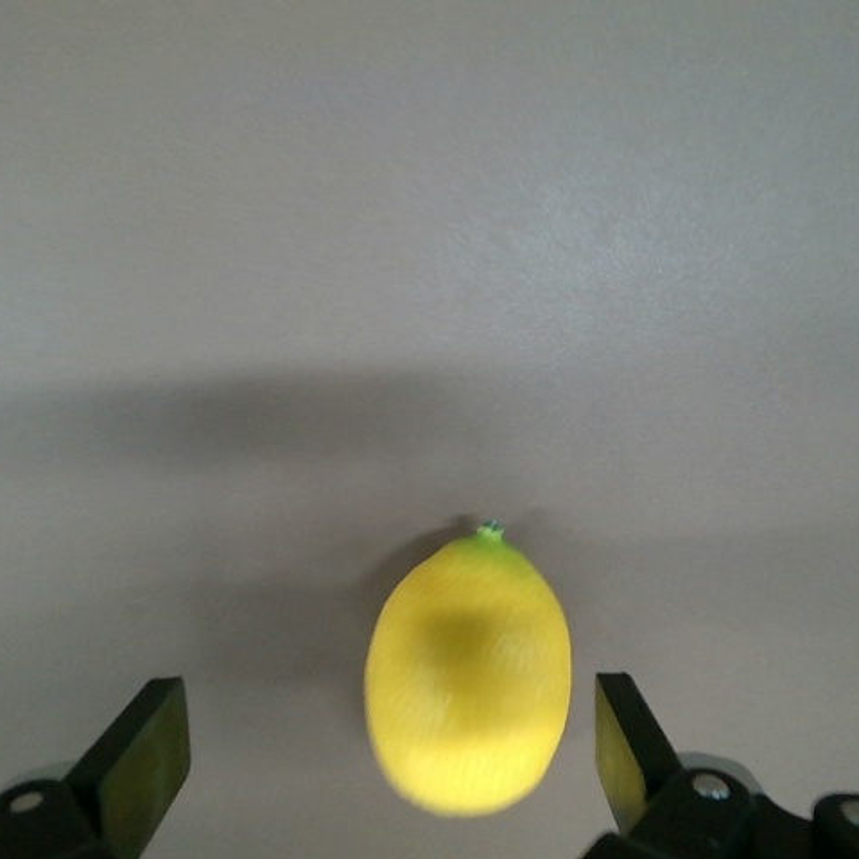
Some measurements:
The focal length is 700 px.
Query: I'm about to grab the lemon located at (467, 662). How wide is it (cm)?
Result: Around 6.4 cm, I'd say.
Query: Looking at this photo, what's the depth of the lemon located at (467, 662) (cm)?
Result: Around 20.6 cm.
